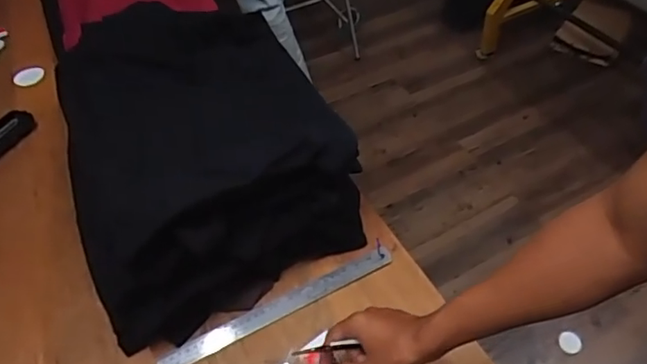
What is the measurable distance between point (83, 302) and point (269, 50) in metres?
0.51

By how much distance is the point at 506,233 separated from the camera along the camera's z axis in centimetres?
172.2

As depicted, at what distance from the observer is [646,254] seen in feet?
1.36

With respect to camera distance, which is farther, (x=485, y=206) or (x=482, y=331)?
(x=485, y=206)

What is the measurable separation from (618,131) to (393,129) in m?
0.85

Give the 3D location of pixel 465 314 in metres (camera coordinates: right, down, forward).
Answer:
(0.143, 0.129, 0.539)

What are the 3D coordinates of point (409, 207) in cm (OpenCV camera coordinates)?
(29.6, 8.2, 181.8)

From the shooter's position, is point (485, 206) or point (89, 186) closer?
point (89, 186)

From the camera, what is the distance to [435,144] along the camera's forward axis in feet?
6.61

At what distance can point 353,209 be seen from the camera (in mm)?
760

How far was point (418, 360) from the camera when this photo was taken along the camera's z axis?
1.899ft

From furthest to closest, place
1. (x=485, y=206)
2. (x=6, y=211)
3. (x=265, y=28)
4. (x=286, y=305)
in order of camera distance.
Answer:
(x=485, y=206)
(x=265, y=28)
(x=6, y=211)
(x=286, y=305)

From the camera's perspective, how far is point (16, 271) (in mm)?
847

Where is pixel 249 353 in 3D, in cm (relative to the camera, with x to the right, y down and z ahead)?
(-8.8, 21.2, 72.3)

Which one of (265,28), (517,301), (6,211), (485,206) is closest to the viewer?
(517,301)

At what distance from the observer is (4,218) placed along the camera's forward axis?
0.91 meters

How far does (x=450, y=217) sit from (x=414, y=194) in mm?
146

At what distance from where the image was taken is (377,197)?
72.40 inches

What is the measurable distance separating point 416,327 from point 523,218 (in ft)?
4.19

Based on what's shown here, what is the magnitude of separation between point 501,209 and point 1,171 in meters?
1.40

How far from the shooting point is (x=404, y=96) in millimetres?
2193

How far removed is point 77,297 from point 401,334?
46.9cm

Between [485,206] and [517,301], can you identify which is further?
[485,206]
